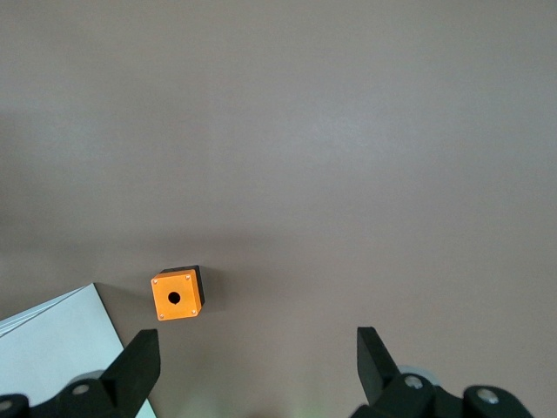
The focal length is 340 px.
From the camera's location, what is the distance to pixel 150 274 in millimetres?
647

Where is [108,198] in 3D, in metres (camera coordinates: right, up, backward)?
(-0.324, 0.023, -0.631)

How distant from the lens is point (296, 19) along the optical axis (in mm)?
594

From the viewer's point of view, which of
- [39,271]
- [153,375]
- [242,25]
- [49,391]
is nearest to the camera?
[153,375]

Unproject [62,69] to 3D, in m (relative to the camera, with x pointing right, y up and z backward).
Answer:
(-0.396, 0.256, -0.605)

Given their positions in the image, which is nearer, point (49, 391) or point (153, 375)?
point (153, 375)

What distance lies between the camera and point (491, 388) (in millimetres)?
97

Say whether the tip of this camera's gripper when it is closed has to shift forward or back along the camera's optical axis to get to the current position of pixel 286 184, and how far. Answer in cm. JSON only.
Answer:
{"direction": "forward", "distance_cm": 46.4}

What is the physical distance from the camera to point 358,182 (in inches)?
24.67

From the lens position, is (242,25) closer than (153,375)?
No

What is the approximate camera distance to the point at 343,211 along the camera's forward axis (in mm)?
633

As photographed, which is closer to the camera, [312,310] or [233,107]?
[233,107]

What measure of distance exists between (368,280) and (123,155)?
0.520m

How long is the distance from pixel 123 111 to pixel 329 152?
386 millimetres

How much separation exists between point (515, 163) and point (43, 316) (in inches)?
32.88

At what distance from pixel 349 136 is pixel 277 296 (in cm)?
33.2

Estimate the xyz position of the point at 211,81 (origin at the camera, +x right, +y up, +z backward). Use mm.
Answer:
(-124, 233, -608)

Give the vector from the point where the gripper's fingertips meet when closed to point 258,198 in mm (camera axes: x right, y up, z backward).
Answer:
(-31, 81, -467)

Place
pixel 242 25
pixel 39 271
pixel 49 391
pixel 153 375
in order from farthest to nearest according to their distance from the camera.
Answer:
pixel 39 271
pixel 242 25
pixel 49 391
pixel 153 375

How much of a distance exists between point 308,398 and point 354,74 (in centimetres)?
63.3

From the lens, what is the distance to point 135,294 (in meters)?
0.651

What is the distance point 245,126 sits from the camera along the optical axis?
617 mm

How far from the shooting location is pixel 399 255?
64.1cm

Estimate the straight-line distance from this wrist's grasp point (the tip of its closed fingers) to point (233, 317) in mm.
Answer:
521

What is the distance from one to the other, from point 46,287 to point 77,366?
0.210 metres

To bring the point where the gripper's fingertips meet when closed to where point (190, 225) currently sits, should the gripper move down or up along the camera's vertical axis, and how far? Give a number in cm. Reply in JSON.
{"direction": "up", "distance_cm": 3.2}

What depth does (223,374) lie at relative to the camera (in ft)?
2.197
